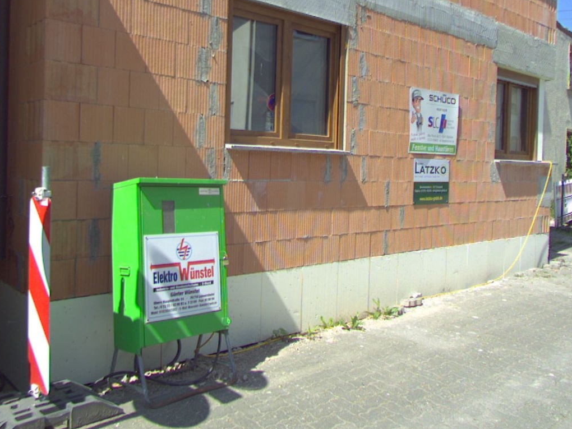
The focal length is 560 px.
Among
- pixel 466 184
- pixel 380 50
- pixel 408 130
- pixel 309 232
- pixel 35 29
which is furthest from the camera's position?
pixel 466 184

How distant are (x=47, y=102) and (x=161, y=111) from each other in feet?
2.82

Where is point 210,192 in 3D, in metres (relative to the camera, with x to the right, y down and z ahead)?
(-0.60, -0.17, 4.37)

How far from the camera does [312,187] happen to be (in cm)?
521

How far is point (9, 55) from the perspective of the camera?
12.6 feet

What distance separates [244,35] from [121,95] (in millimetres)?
1385

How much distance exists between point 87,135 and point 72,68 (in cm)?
44

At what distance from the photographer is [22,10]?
3.62 m

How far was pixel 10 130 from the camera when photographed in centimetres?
361

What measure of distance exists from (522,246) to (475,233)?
1503mm

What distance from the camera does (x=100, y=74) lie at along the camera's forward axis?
3.62 m

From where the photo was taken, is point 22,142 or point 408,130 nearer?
point 22,142

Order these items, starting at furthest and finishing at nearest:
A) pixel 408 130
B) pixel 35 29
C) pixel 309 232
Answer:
pixel 408 130, pixel 309 232, pixel 35 29

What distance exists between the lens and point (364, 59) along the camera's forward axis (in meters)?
5.57

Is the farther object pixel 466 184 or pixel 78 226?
pixel 466 184

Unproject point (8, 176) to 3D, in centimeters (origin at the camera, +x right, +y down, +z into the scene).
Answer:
(-194, -25, 369)

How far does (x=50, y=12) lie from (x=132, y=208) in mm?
1318

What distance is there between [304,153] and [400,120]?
1.50m

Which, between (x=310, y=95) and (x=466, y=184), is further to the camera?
(x=466, y=184)

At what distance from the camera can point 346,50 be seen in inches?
214

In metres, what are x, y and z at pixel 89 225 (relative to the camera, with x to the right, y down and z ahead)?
(-1.33, 0.08, 3.66)

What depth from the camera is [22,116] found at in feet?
11.9

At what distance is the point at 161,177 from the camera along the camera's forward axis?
3.37 m
